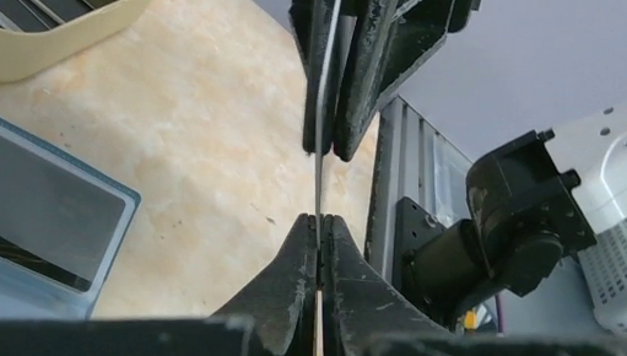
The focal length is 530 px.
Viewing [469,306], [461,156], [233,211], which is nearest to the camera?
[233,211]

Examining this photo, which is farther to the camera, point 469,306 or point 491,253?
point 469,306

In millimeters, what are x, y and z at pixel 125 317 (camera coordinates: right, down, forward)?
(-94, 69, 268)

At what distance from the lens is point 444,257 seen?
1.339ft

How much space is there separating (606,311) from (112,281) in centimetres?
62.8

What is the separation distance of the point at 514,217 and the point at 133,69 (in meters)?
0.280

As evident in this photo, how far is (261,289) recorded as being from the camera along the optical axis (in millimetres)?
91

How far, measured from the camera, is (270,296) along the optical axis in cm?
8.7

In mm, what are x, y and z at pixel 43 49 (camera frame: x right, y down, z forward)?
(-145, -69, 282)

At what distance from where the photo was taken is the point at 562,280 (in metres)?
0.684

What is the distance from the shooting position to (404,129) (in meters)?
0.644

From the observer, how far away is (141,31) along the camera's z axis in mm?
403

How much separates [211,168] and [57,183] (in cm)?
12.3

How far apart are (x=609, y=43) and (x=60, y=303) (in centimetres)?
63.9

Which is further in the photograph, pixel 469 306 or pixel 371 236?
pixel 371 236

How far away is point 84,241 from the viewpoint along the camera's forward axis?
0.816ft

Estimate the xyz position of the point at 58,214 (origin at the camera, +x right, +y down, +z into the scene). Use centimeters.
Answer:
(-11.8, 1.7, 24.6)

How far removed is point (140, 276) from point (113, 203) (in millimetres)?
41

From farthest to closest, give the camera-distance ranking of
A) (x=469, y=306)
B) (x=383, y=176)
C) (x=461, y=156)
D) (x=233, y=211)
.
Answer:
(x=461, y=156) > (x=383, y=176) > (x=469, y=306) > (x=233, y=211)

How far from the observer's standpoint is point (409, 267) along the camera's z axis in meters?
0.430

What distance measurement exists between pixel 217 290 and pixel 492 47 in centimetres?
48.7

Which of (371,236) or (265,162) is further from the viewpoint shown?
(371,236)

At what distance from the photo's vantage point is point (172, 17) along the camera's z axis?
0.445 metres
